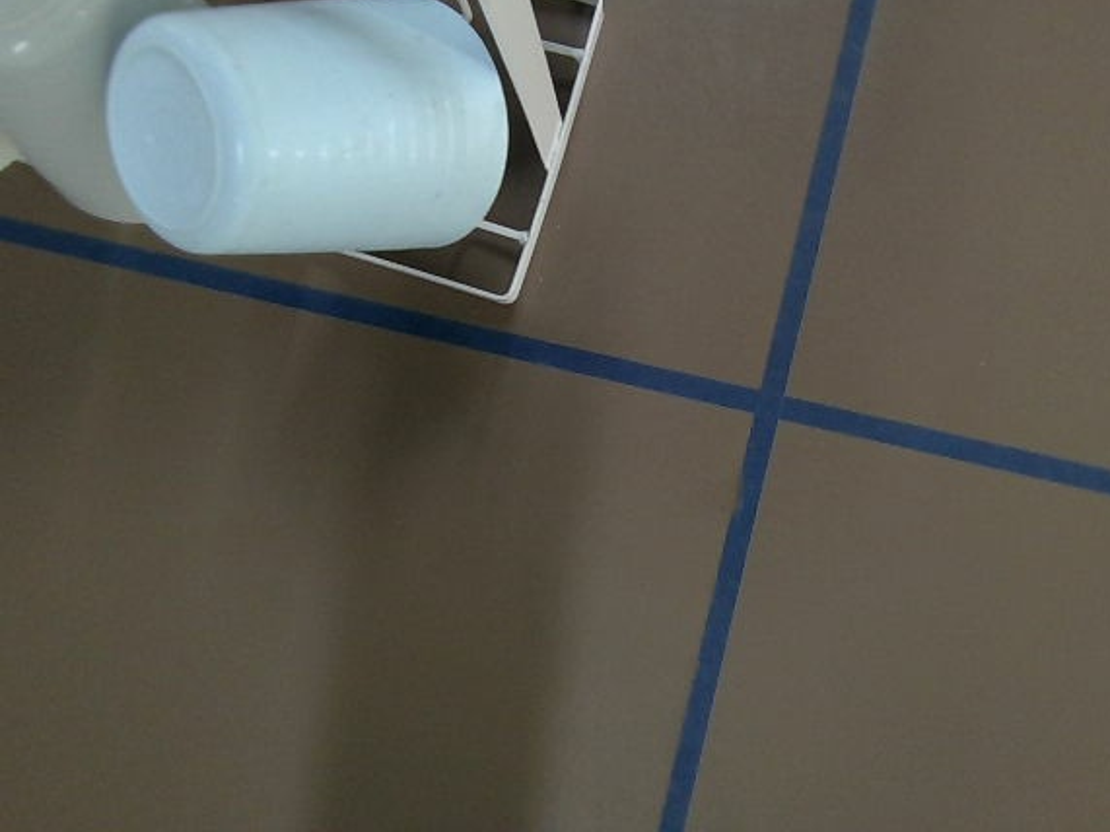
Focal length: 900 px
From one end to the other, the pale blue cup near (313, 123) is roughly 10.0 centimetres.
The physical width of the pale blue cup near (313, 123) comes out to 6.4 centimetres.
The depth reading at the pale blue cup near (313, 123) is 21.5 centimetres.
